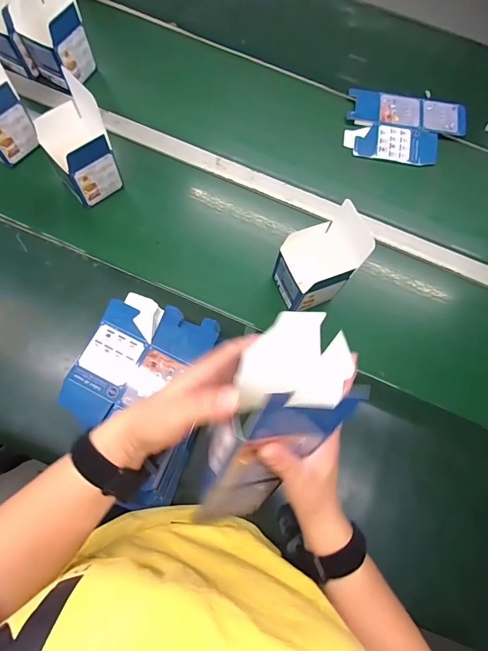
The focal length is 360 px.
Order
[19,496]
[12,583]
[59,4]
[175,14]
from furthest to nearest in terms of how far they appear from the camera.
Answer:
1. [175,14]
2. [59,4]
3. [19,496]
4. [12,583]

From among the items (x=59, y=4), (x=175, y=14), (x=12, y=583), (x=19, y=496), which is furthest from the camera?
(x=175, y=14)

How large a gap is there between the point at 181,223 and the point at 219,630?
1.950 feet

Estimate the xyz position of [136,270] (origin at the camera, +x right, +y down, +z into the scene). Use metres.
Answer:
(-0.199, -0.101, 0.669)

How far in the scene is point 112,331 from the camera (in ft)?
1.680

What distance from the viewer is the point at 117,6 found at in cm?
76.0

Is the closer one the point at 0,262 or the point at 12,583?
the point at 12,583

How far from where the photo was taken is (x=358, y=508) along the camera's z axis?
0.544m

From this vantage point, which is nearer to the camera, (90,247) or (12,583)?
(12,583)

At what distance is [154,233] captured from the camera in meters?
0.664

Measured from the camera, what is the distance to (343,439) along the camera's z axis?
0.573 m

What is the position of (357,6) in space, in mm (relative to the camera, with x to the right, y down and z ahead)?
(250, -704, 801)

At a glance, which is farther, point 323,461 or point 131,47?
point 131,47

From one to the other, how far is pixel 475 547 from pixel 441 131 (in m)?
0.741

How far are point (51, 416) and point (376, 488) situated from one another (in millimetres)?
510

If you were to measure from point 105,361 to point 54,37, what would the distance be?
0.554 metres

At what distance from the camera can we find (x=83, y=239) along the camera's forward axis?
0.662 m

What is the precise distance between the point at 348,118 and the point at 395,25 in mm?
298

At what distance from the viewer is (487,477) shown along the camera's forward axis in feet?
2.003

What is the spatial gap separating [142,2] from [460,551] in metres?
1.180

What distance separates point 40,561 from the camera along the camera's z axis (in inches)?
10.83

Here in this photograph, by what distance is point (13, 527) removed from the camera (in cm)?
28.3

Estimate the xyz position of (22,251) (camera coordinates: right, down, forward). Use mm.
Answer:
(-370, -124, 608)
